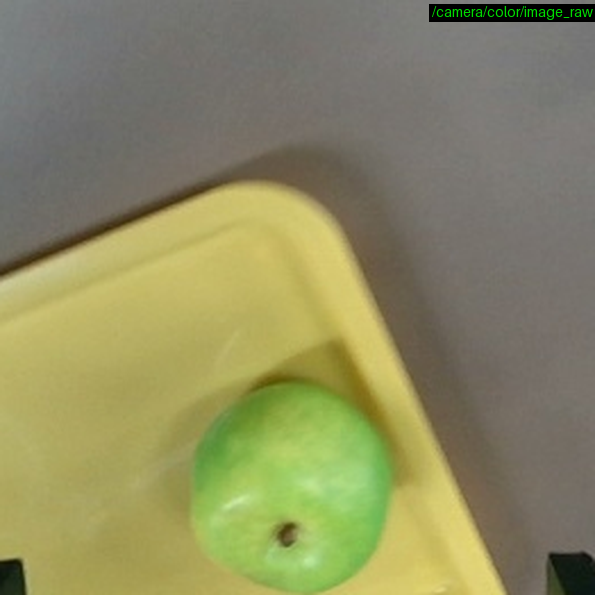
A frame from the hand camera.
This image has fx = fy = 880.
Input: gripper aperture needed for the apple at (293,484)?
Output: ~0.080 m
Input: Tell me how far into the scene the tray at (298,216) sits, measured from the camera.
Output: ~0.322 m
